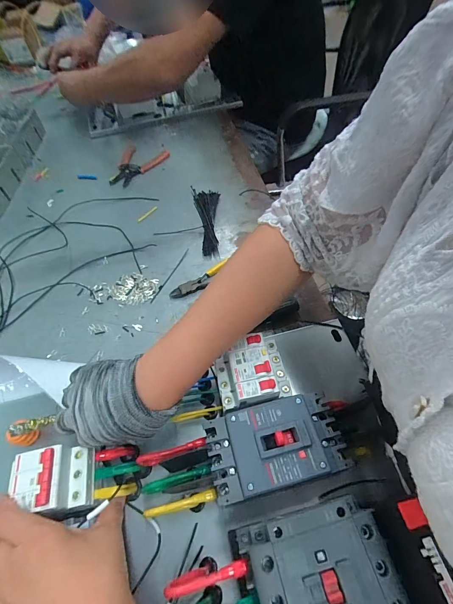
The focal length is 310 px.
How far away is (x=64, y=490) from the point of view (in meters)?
0.30

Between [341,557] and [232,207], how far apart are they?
55.5 centimetres

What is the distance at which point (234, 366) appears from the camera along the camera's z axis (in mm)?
341

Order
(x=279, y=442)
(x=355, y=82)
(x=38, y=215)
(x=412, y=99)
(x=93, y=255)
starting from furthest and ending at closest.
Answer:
(x=355, y=82) → (x=38, y=215) → (x=93, y=255) → (x=279, y=442) → (x=412, y=99)

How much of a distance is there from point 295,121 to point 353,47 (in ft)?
1.70

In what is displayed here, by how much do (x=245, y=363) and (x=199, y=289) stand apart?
197 millimetres

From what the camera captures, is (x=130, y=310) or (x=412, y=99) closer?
(x=412, y=99)

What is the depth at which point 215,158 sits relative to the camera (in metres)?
0.73

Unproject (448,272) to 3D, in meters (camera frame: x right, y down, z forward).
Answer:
(0.116, -0.015, 0.164)

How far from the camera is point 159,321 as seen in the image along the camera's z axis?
47.8 cm

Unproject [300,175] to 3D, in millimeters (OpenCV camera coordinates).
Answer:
(75, -129, 319)

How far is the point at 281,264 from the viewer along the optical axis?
12.51 inches

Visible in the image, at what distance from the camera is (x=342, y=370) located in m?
0.49

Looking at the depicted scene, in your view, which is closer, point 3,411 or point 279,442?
point 279,442

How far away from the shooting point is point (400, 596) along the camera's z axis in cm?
19.9

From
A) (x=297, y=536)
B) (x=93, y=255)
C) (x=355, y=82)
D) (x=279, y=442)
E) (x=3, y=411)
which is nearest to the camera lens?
(x=297, y=536)

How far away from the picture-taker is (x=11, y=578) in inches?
9.49

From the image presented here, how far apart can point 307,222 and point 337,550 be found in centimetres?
25.8

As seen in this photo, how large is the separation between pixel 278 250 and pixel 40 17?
188.9 centimetres

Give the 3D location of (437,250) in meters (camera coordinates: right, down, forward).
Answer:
(0.113, -0.027, 0.168)

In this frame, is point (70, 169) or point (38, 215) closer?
point (38, 215)

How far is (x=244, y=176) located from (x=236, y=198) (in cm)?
8.1

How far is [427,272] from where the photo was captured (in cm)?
17.3
